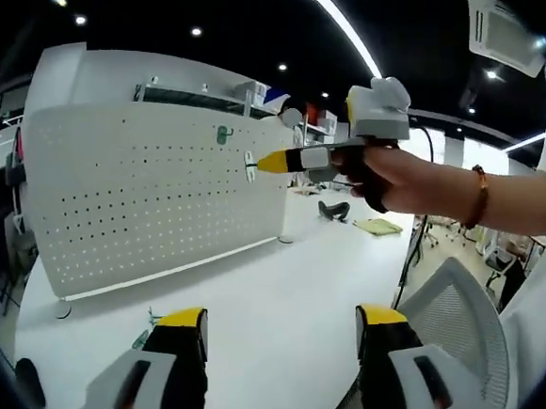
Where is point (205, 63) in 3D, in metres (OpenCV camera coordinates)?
(-1.092, -2.295, 2.489)

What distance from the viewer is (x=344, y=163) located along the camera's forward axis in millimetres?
192

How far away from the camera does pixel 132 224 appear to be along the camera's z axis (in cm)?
32.2

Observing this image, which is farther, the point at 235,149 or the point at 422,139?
the point at 422,139

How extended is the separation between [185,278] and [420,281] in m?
2.283

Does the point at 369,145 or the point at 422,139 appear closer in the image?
the point at 369,145

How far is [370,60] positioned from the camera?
1.915 meters

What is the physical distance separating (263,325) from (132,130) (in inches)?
16.69

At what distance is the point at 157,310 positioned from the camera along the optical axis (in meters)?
0.281

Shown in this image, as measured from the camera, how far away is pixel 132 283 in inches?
12.98

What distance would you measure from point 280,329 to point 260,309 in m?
0.060

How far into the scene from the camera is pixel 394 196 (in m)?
0.180

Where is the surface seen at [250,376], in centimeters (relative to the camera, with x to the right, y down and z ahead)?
(-3.2, 22.8, 19.0)

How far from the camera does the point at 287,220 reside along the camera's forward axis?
0.898m

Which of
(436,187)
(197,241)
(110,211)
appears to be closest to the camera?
(436,187)

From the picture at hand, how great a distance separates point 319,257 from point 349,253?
117 mm

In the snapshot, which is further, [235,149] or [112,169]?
[235,149]

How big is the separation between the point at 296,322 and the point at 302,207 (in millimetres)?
913

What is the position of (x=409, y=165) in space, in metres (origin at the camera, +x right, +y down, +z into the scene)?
(0.130, -0.040, 0.155)

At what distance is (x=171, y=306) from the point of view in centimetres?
30.1

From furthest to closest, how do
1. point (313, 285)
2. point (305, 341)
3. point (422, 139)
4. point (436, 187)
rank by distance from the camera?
point (422, 139) → point (313, 285) → point (305, 341) → point (436, 187)

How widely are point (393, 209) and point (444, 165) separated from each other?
0.257ft

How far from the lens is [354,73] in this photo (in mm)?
3064
